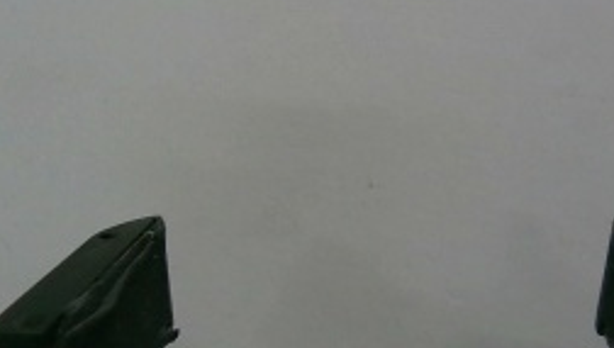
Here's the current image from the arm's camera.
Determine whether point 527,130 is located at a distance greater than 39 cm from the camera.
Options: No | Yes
No
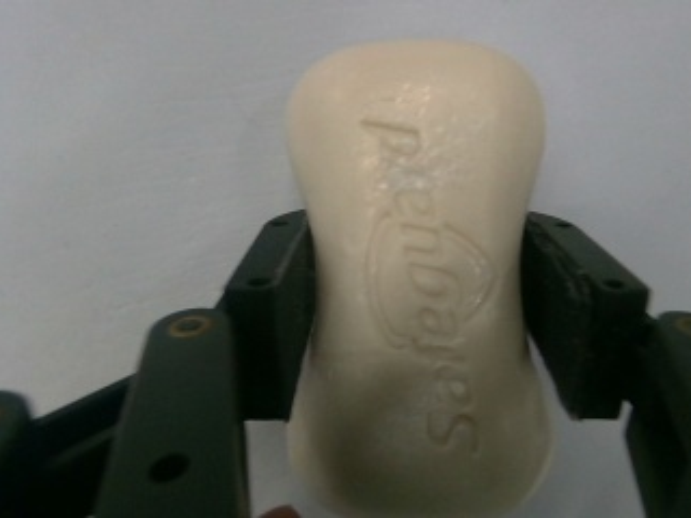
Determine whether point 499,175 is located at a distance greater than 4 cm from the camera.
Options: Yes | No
Yes
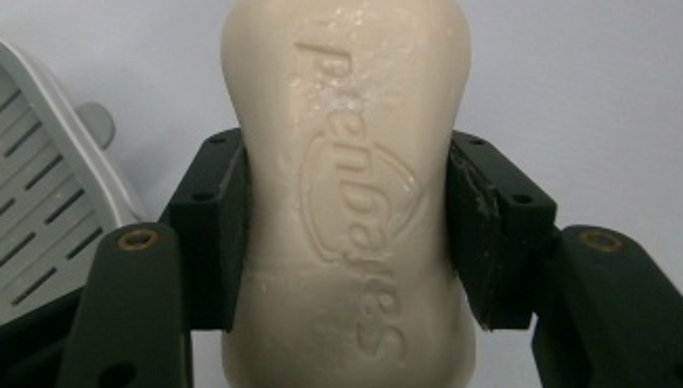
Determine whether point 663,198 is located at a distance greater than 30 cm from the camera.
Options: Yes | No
No
